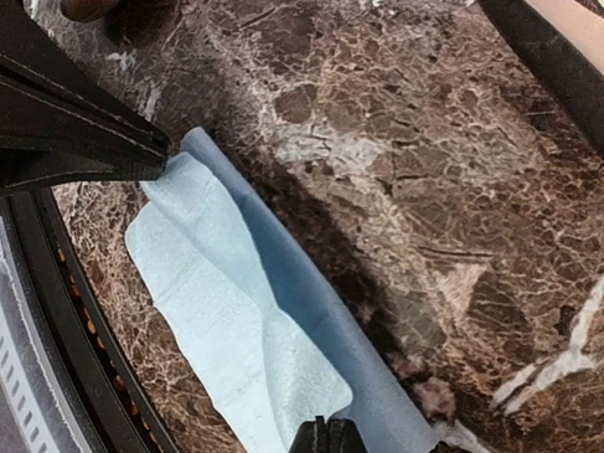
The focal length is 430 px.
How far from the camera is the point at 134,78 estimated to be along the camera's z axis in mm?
197

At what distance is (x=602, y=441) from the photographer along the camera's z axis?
0.09m

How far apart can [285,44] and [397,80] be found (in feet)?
0.16

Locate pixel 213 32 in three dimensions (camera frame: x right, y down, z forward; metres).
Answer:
(-0.040, -0.087, 0.175)

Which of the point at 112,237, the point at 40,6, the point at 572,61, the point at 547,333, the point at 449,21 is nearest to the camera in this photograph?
the point at 572,61

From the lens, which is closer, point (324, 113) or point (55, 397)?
point (324, 113)

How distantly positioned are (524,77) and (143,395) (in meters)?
0.19

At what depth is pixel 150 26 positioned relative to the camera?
19.8 cm

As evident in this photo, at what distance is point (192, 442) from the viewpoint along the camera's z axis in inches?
5.98

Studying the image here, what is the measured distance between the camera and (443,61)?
0.13 meters

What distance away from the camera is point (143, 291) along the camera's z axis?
173 mm

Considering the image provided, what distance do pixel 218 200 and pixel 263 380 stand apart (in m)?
0.06

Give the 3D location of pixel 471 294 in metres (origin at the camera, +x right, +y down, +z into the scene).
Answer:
(0.049, 0.020, 0.115)

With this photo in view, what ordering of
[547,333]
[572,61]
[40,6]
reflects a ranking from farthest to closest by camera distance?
1. [40,6]
2. [547,333]
3. [572,61]

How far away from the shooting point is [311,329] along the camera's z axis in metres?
0.13

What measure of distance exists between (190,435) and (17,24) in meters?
0.16

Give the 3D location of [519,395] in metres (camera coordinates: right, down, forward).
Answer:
(0.062, 0.049, 0.104)

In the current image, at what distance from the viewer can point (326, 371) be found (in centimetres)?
11.2

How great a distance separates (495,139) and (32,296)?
0.25 meters

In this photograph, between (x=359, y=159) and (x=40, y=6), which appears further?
(x=40, y=6)

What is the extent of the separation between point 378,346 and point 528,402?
0.05 metres

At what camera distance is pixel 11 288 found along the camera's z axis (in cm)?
22.4

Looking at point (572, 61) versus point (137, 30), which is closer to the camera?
point (572, 61)
